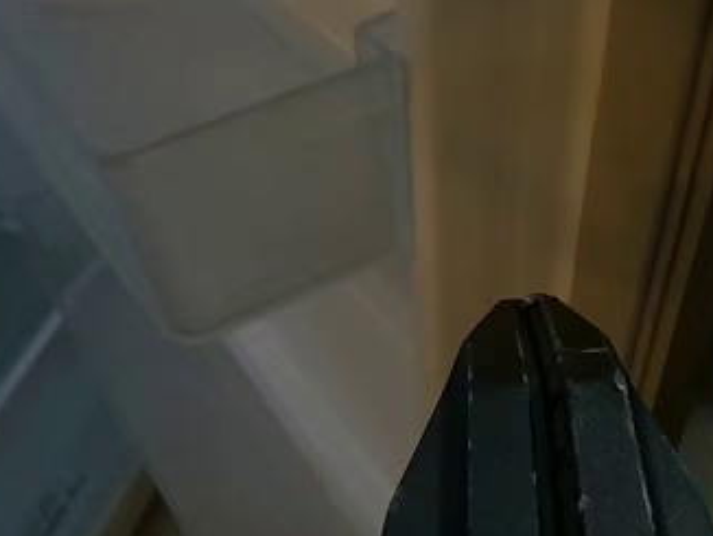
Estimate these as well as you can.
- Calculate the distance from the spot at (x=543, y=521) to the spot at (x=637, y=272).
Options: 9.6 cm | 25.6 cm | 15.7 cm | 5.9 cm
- 9.6 cm
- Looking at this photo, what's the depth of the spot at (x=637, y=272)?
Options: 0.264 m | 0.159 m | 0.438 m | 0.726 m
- 0.159 m
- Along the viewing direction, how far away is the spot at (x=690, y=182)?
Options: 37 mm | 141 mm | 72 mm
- 141 mm
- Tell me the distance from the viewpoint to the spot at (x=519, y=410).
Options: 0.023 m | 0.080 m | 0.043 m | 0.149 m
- 0.080 m
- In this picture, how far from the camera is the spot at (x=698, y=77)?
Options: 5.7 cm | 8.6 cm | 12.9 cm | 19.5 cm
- 12.9 cm
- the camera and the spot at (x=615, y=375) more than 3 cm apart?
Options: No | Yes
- Yes
